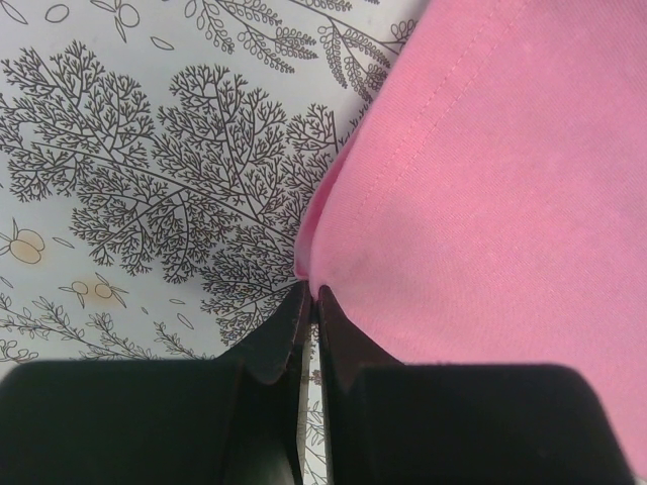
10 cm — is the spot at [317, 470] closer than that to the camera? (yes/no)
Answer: No.
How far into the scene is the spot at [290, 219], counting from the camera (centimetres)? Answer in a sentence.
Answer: Relative to the camera, the spot at [290, 219] sits at a depth of 13.7 cm.
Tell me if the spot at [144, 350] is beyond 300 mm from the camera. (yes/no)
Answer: No.
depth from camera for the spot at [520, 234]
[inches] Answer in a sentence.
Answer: The z-distance from the camera to the spot at [520, 234] is 5.5 in.
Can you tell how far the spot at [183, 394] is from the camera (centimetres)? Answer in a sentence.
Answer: In this image, the depth of the spot at [183, 394] is roughly 3.2 cm.
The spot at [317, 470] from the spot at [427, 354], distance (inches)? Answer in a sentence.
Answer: The direct distance between the spot at [317, 470] and the spot at [427, 354] works out to 3.6 in.
